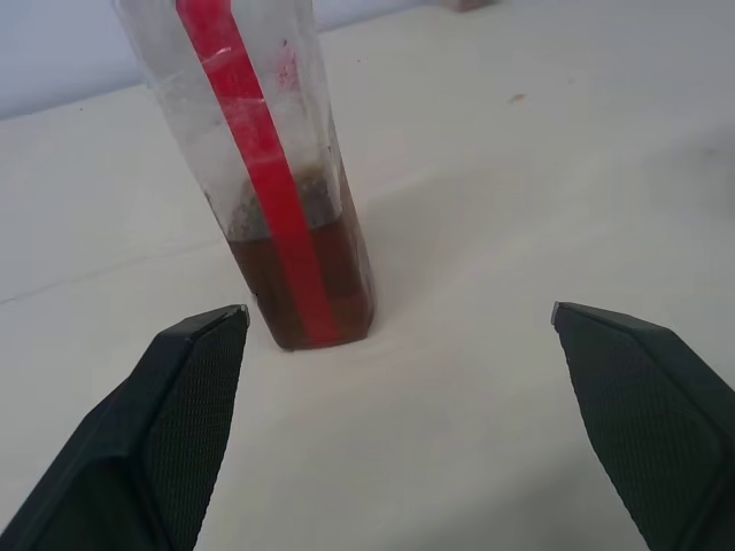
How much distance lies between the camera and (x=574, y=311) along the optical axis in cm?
9.5

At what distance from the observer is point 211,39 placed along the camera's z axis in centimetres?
12.0

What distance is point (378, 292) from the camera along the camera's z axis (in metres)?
0.212

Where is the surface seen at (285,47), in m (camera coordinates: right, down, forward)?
(-0.023, -0.064, 0.125)

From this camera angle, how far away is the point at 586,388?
0.293 feet

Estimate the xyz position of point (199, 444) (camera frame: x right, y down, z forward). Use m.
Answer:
(-0.027, 0.027, 0.072)

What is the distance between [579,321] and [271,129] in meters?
0.101

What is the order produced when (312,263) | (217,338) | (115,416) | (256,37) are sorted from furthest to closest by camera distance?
(312,263)
(256,37)
(217,338)
(115,416)

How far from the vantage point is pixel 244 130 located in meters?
0.137

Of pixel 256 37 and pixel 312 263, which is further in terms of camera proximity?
pixel 312 263

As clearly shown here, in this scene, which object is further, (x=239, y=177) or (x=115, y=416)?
(x=239, y=177)

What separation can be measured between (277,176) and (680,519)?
0.130 meters

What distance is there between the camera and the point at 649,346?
7.3 cm

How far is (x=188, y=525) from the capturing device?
0.223 feet

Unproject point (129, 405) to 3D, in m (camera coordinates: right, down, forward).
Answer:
(-0.033, 0.018, 0.063)

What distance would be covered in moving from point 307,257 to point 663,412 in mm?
122

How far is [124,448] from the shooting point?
5.7cm

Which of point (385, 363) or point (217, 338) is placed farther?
point (385, 363)

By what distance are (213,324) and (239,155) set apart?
0.075m

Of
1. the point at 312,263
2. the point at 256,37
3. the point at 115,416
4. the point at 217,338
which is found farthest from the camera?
the point at 312,263

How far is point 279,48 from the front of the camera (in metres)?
0.125

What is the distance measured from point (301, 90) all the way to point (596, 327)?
0.334 feet

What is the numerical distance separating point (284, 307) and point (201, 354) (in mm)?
102
